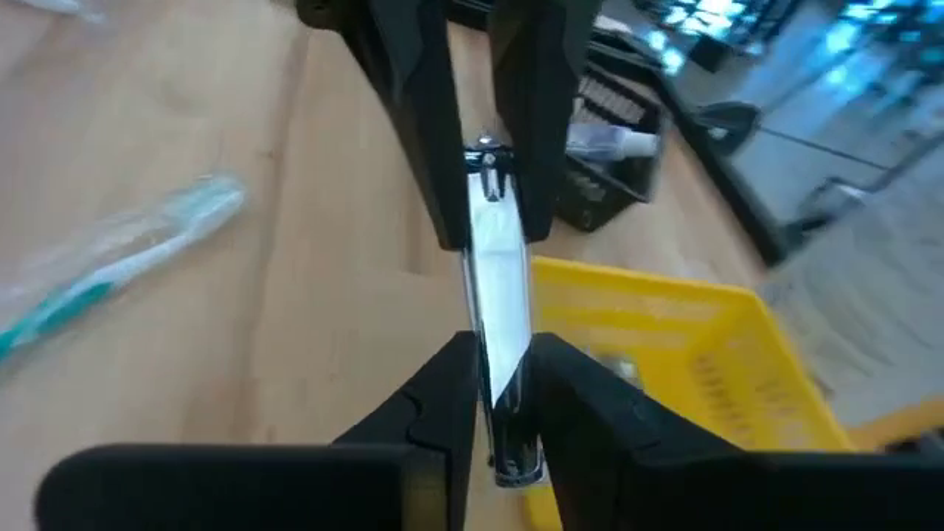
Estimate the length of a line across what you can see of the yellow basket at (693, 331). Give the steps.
Actual size ~ 15.6 cm
Opposite edges: (545, 258), (834, 419)
Size in pixels = sqrt((834 - 545)**2 + (419 - 258)**2) = 331 px
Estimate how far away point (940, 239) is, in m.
0.20
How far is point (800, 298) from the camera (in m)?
0.25
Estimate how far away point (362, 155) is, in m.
0.31
